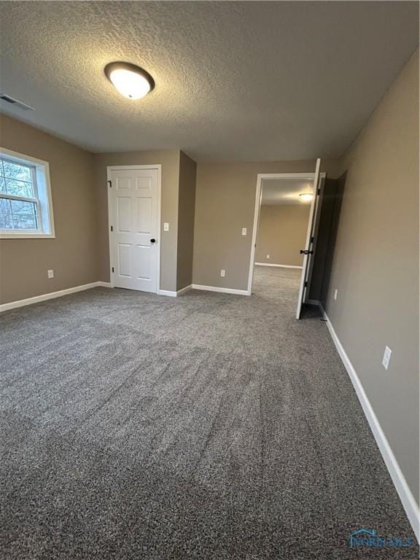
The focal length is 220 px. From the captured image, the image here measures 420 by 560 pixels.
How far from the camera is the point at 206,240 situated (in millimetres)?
4352

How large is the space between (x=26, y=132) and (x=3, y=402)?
3.24 metres

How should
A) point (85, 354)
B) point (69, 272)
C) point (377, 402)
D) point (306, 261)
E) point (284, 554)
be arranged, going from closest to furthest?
point (284, 554) < point (377, 402) < point (85, 354) < point (306, 261) < point (69, 272)

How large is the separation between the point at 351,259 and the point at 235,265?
2168 millimetres

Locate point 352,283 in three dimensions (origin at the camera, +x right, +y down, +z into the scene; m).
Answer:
(1.37, 0.03, 2.15)

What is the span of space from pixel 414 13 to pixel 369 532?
251 centimetres

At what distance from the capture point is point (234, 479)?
1.06m

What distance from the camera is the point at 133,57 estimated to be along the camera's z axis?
64.6 inches

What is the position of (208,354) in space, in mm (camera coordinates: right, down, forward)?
(-18, 712, 2148)

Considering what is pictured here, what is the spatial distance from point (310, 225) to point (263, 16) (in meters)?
2.09

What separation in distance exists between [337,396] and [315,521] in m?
0.91

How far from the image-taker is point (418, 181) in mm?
1225

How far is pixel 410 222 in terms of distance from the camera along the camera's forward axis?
4.15ft

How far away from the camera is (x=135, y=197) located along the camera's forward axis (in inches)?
152

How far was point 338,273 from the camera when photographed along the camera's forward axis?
2.75 meters

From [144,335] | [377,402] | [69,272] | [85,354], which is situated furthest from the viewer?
[69,272]

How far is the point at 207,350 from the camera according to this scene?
2.21 metres

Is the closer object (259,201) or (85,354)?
(85,354)

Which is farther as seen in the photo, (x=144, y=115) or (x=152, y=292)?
(x=152, y=292)

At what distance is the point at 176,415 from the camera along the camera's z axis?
1.41m

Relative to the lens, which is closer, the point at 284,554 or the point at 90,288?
the point at 284,554

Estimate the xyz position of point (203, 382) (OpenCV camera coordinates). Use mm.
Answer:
(-48, 797, 1736)

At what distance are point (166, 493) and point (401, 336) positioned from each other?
4.61ft
